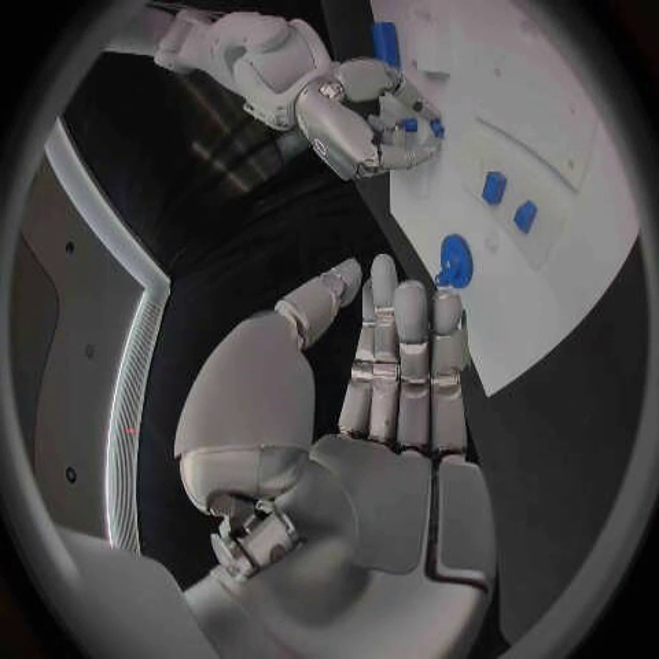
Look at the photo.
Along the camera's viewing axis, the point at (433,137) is 0.159 m out.
